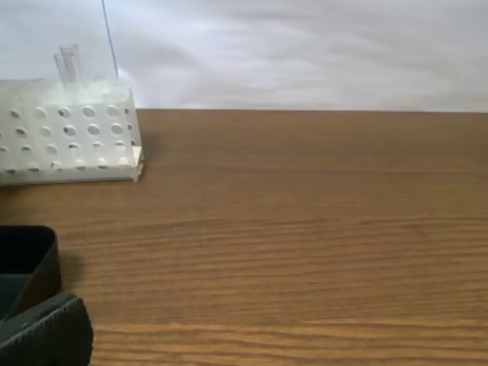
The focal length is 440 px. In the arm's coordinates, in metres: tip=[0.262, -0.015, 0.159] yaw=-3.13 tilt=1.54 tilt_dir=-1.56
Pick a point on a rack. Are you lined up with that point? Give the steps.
Rack: at (43, 137)
Spot straight below the gripper: below the picture
Offset right in the picture ≈ -0.251 m
Offset up in the picture ≈ 0.313 m
Picture right, in the arm's axes = (cos(yaw), sin(yaw)) = (cos(-3.13), sin(-3.13)) = (-1.000, -0.012)
Picture up, in the arm's axes = (-sin(yaw), cos(yaw)) = (0.012, -1.000)
Move = offset right * picture right + offset up * picture up = -0.251 * (-1.000, -0.012) + 0.313 * (0.012, -1.000) = (0.255, -0.310) m
Goal = tip + move = (0.262, -0.015) + (0.255, -0.310) = (0.517, -0.325) m
Distance to move = sqrt(0.255^2 + (-0.310)^2) = 0.401 m
Lined up (within 0.02 m)? 0.401 >= 0.02, so no
